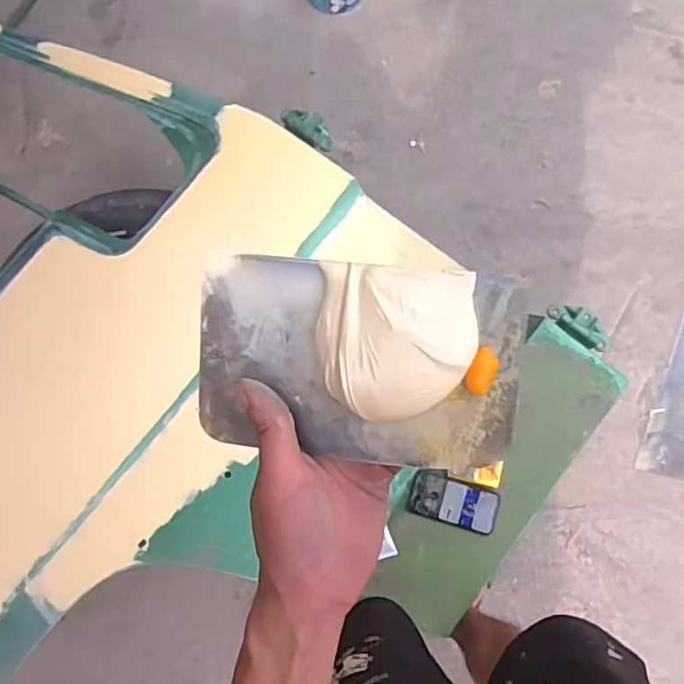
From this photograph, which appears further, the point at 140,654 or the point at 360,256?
the point at 140,654

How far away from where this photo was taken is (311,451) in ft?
1.061

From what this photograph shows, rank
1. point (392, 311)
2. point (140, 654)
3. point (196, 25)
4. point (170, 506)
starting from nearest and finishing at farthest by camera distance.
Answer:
1. point (392, 311)
2. point (170, 506)
3. point (140, 654)
4. point (196, 25)

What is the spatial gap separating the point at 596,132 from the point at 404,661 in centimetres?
123.6

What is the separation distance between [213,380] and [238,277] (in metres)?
0.058

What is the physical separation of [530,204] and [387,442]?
46.96 inches

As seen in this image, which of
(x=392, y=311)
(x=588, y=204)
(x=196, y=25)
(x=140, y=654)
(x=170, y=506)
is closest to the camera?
(x=392, y=311)

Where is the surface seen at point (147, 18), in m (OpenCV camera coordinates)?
(-0.502, -0.836, 1.571)

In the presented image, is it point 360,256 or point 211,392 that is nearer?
point 211,392

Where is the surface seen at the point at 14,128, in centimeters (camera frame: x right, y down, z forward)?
(-82.2, -53.6, 151.8)

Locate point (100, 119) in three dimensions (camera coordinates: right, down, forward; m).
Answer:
(-0.618, -0.569, 1.545)

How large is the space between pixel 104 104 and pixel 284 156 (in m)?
0.701

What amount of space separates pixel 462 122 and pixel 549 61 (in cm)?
25.4

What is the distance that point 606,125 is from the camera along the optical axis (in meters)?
1.395

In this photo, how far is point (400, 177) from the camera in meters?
1.425

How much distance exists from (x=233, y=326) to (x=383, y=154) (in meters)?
1.203

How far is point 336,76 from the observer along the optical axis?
1485 millimetres

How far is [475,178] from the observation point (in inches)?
56.02

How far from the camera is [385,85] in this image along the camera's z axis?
1.465 m

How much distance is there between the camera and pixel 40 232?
1169 mm

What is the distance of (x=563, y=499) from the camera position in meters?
1.253

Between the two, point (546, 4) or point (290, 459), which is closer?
point (290, 459)

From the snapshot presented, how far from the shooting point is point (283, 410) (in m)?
0.305
